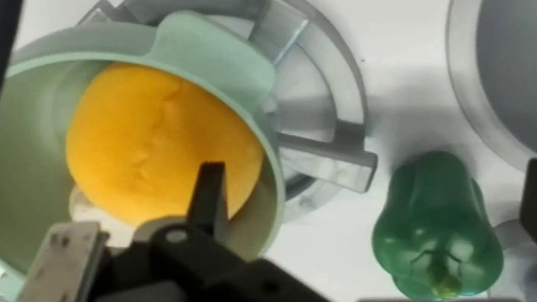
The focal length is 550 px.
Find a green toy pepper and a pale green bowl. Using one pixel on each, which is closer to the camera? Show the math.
Green toy pepper: pixel (437, 249), depth ≈ 20.3 cm
Pale green bowl: pixel (188, 46), depth ≈ 15.4 cm
Depths: 15.4 < 20.3
Answer: pale green bowl
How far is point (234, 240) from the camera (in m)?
0.205
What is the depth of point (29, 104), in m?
0.196
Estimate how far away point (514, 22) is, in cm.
21.3
